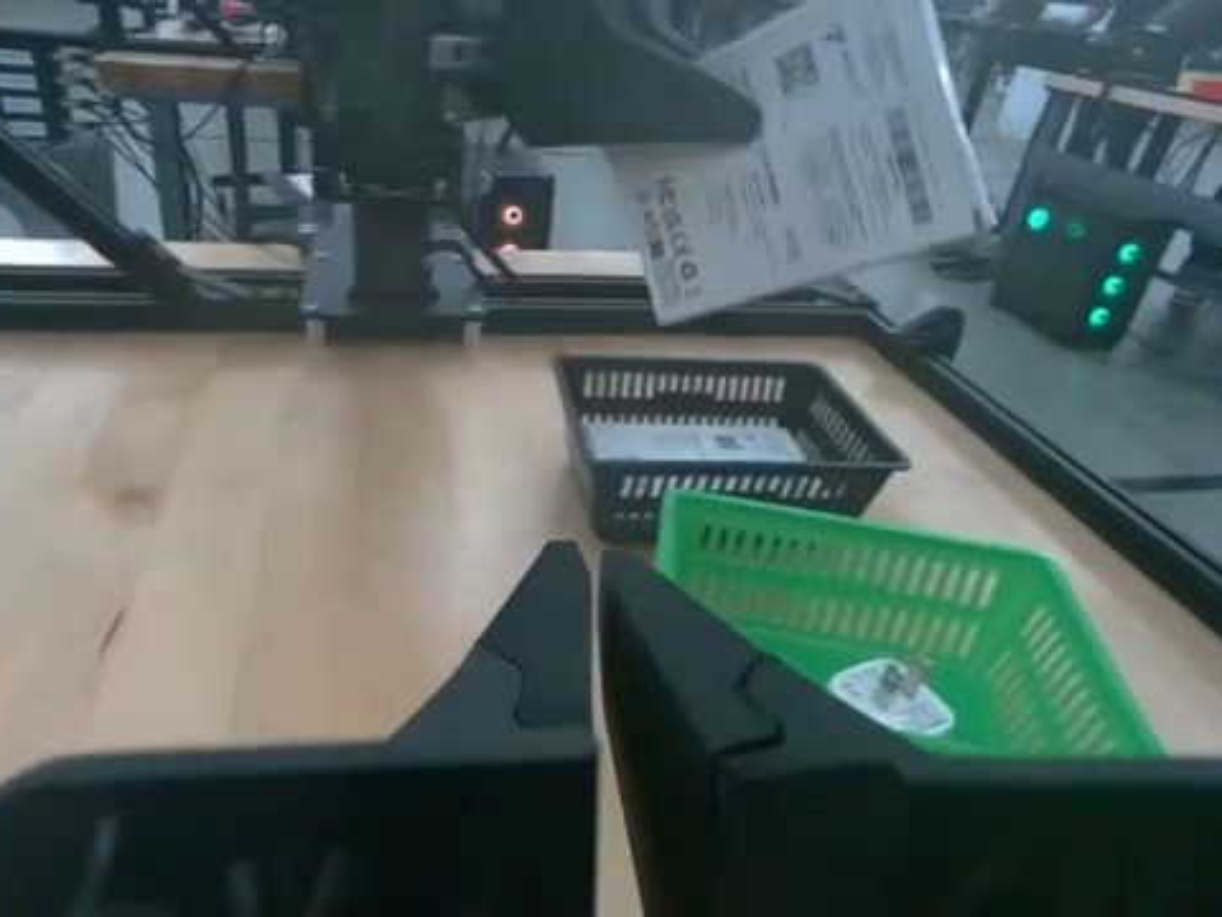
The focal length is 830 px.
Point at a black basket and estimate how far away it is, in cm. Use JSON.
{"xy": [619, 390], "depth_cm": 44.7}
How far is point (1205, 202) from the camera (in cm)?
280.7
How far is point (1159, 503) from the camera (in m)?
2.129
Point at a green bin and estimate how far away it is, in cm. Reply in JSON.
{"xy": [856, 597], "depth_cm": 33.9}
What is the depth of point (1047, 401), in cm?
263.1
